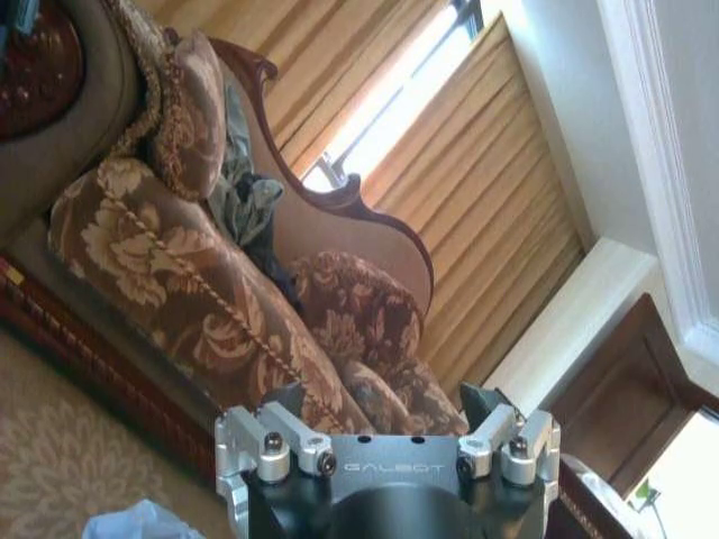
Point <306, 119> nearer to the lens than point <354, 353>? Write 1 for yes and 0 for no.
0
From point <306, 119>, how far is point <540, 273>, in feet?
Approx. 7.6 ft.
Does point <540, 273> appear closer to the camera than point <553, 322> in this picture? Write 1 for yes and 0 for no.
0
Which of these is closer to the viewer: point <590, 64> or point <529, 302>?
Point <590, 64>.
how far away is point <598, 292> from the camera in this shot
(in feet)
Approx. 8.8 ft.
